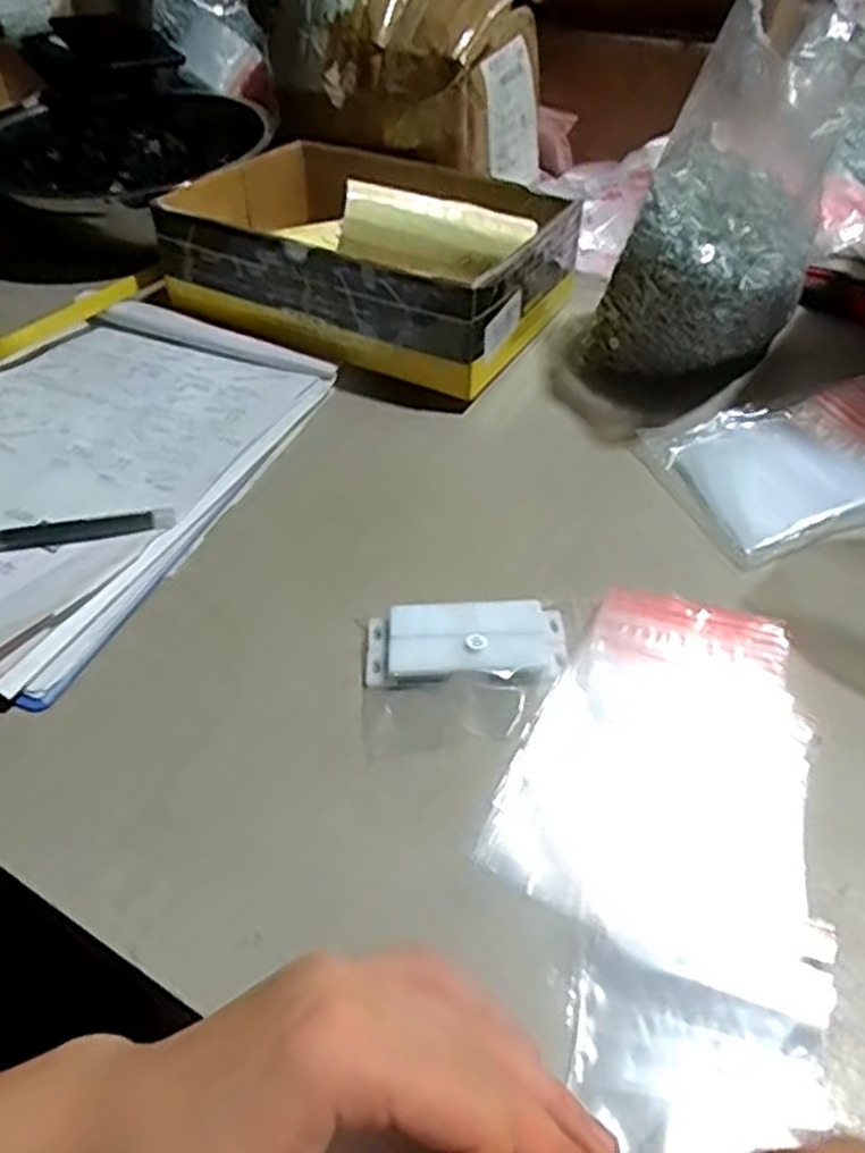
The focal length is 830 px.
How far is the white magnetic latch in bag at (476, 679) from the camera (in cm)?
37.5
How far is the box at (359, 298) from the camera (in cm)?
58.6
